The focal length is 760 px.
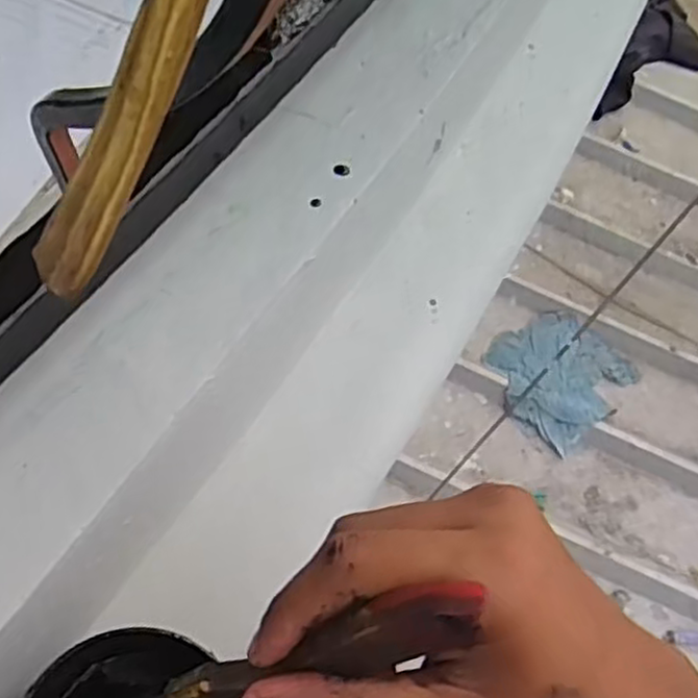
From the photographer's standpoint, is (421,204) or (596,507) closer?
(421,204)

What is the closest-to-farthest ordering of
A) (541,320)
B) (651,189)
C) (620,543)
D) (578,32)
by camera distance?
(578,32), (620,543), (541,320), (651,189)

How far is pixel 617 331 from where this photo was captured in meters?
1.703

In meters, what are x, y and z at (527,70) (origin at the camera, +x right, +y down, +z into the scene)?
(0.148, -0.232, 0.653)

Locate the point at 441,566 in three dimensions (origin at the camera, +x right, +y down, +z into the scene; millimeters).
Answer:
(25, 59, 207)

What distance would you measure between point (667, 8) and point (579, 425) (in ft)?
4.408

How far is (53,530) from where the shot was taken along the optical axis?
31.9 centimetres

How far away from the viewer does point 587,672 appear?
0.738ft

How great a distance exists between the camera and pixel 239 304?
0.379 metres

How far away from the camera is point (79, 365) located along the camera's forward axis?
0.355m

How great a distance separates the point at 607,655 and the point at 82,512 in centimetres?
21.4

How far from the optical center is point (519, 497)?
23.5 cm

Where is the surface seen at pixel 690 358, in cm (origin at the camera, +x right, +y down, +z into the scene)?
(74.9, 2.3, 172.9)

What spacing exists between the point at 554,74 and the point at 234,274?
1.351 ft

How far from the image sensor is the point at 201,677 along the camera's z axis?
241 mm

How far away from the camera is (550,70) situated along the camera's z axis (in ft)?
2.184

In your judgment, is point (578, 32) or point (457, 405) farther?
point (457, 405)

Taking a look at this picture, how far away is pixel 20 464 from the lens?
33.1cm

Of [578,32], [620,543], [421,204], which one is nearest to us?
[421,204]

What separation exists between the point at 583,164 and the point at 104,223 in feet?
6.364

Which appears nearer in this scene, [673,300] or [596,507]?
[596,507]

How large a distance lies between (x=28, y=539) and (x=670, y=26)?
2262 mm

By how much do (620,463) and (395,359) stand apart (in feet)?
4.040
